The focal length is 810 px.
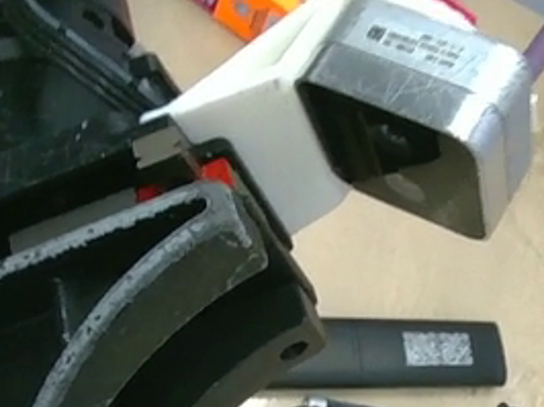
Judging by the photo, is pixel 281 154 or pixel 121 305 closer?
pixel 121 305

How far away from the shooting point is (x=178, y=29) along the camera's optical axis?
0.513 metres

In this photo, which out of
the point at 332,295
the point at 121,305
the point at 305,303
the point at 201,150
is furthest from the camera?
the point at 332,295

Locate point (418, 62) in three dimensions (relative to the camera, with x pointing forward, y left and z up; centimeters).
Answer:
(15.6, -2.8, 2.7)

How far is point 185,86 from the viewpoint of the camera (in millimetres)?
492

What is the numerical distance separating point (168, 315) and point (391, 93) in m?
0.061

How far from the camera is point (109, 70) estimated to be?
19.5 cm

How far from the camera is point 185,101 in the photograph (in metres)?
0.167

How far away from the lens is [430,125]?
14.9 centimetres

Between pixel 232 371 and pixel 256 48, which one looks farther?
pixel 232 371

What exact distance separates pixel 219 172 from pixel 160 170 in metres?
0.012

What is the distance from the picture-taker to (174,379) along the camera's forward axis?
19.0cm

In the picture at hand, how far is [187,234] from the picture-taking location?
0.151m

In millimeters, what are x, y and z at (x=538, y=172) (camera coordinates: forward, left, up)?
(540, -182, 23)

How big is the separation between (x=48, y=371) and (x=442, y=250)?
35.4cm

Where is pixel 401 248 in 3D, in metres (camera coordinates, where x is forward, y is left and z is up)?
(0.477, -0.077, -0.026)

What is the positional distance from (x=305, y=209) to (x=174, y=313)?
0.052m

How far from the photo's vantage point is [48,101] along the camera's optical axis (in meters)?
0.192

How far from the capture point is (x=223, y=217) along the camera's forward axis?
152mm

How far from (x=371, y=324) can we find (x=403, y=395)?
0.143 ft

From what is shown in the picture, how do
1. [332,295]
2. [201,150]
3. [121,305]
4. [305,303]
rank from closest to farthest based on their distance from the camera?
[121,305], [201,150], [305,303], [332,295]

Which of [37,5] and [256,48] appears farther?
[37,5]

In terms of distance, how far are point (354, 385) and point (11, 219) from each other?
27.4cm
